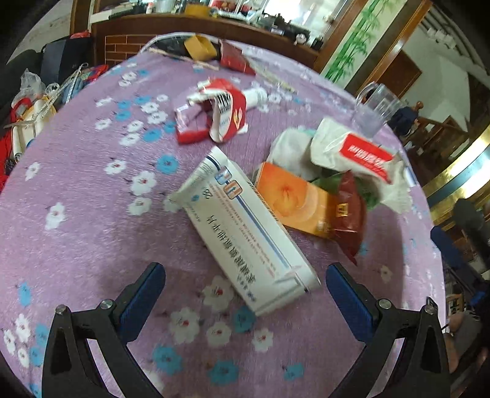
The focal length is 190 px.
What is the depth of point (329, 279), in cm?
10.4
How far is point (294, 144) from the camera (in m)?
0.18
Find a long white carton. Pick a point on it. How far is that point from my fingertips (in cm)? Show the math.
Where the fingertips would meet: at (244, 259), depth ≈ 13.1 cm
Long white carton: at (245, 233), depth ≈ 13.2 cm
Ahead = object depth - fingertip depth = 13.2 - 13.1 = 0.1 cm
Right of the fingertips ≈ 0.1 cm
Down from the fingertips ≈ -1.9 cm
Straight-line distance = √(ahead² + right² + down²) = √(0.1² + 0.1² + (-1.9)²) = 1.9 cm
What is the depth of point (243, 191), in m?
0.14
